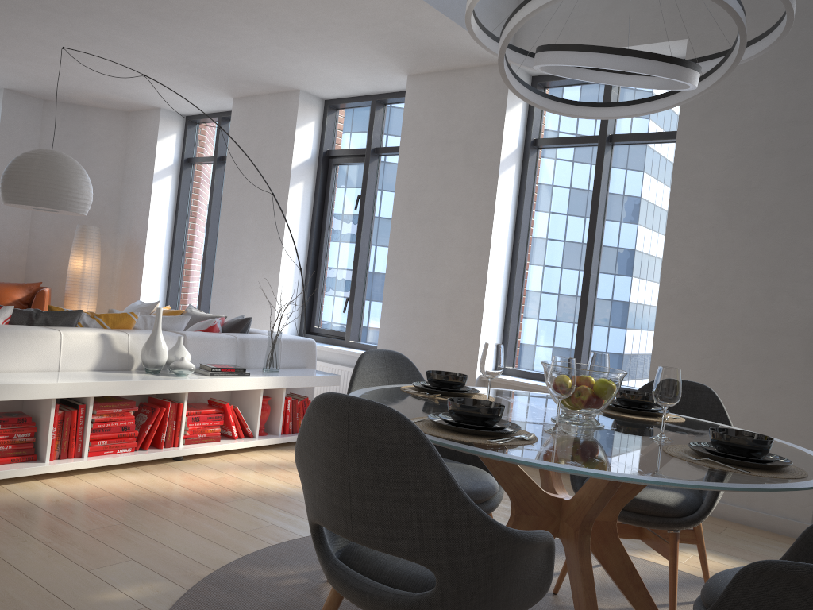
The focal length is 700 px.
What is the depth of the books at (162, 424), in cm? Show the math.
Endpoints: (160, 398), (162, 448)
True span ≈ 29.6 cm
Span in pixels = √((162 - 160)² + (448 - 398)²) = 50 px
Distance = focal length × true span / span in pixels = 700 × 29.6 / 50 = 414.4 cm
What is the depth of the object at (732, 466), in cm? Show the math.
Endpoints: (663, 450), (807, 477)
True span ≈ 39.6 cm
Span in pixels = √((807 - 663)² + (477 - 450)²) = 147 px
Distance = focal length × true span / span in pixels = 700 × 39.6 / 147 = 188.6 cm
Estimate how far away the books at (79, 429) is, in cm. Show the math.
Endpoints: (65, 398), (81, 457)
True span ≈ 32.9 cm
Span in pixels = √((81 - 65)² + (457 - 398)²) = 61 px
Distance = focal length × true span / span in pixels = 700 × 32.9 / 61 = 377.5 cm
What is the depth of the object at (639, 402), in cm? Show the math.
Endpoints: (612, 401), (661, 409)
True span ≈ 19.4 cm
Span in pixels = √((661 - 612)² + (409 - 401)²) = 50 px
Distance = focal length × true span / span in pixels = 700 × 19.4 / 50 = 271.6 cm
